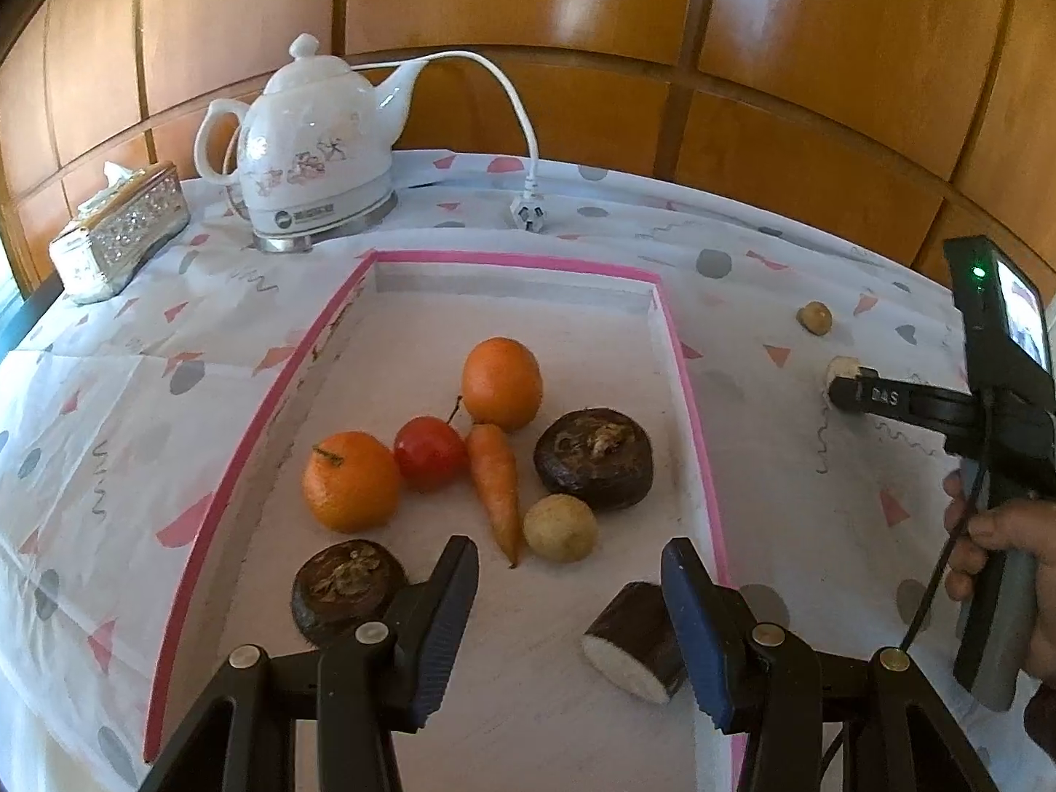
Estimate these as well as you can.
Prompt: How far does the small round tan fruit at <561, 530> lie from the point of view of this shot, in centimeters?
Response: Approx. 15.2 cm

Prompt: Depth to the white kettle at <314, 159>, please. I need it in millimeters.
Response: Approx. 266 mm

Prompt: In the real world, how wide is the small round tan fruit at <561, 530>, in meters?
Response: Approx. 0.026 m

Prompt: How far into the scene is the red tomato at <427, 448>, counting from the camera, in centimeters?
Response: Approx. 16.5 cm

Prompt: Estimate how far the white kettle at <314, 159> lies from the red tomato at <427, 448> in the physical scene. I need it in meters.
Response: Approx. 0.284 m

